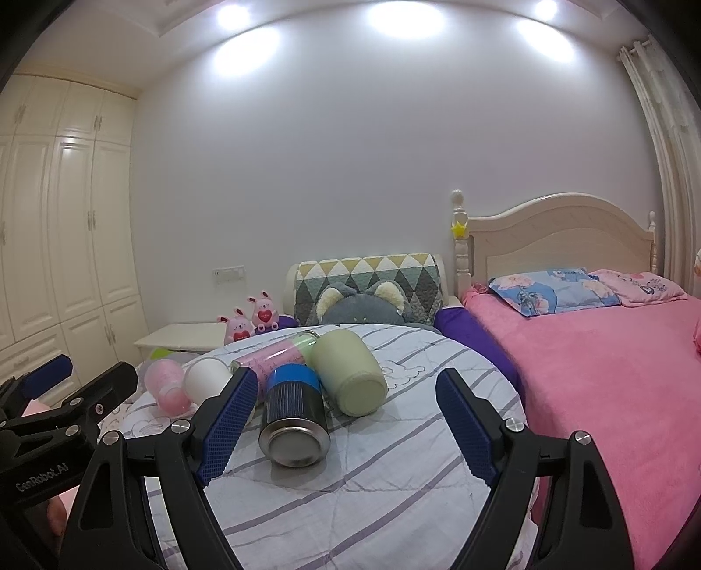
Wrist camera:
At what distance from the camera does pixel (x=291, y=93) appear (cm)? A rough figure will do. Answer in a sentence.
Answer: The distance from the camera to pixel (x=291, y=93) is 117 centimetres.
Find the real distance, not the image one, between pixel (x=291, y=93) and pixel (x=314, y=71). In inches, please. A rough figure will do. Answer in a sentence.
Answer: Pixel (x=291, y=93) and pixel (x=314, y=71) sit about 8 inches from each other.
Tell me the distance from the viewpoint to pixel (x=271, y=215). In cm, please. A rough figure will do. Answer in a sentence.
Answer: From where the picture was taken, pixel (x=271, y=215) is about 137 centimetres away.
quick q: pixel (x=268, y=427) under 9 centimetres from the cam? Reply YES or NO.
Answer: NO
